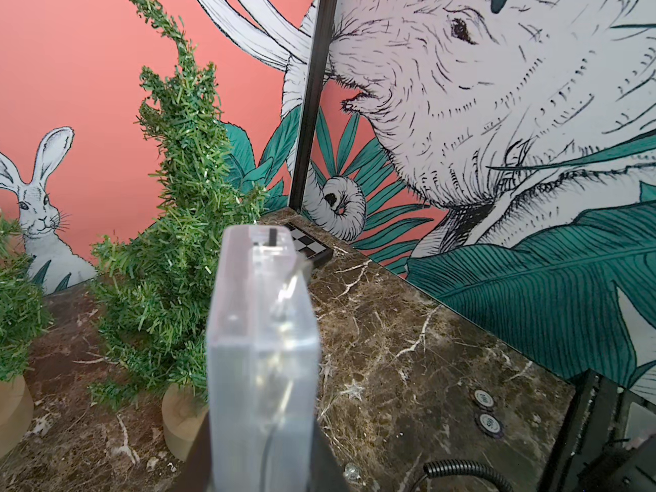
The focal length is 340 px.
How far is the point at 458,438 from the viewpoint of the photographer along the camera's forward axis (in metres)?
0.553

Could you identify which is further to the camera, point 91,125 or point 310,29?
point 310,29

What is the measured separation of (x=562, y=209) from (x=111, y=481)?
781mm

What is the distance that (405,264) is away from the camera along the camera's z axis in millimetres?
901

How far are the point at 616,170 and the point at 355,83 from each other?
1.629 ft

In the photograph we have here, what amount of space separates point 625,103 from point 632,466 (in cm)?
50.7

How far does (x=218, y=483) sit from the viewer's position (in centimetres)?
5.9

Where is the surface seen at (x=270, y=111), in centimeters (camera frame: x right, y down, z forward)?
(-14.9, -31.8, 83.5)

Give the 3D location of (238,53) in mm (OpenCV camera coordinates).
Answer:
(-195, -389, 696)

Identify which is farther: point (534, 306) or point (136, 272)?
point (534, 306)

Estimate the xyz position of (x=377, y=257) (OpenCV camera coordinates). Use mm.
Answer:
(120, 26, 949)

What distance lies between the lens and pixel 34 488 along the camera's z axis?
0.343 m

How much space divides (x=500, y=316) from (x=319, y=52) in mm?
693

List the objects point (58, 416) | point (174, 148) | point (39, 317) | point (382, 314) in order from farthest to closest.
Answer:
point (382, 314), point (58, 416), point (39, 317), point (174, 148)

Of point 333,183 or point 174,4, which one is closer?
point 174,4

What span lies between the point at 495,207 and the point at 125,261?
0.679m

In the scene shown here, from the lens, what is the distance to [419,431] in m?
0.542

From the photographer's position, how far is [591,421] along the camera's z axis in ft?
2.099

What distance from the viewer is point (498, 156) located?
0.701m

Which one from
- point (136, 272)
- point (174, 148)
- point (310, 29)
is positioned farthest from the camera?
point (310, 29)

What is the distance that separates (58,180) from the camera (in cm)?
51.2

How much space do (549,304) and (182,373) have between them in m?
0.702

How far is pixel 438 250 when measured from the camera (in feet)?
2.740
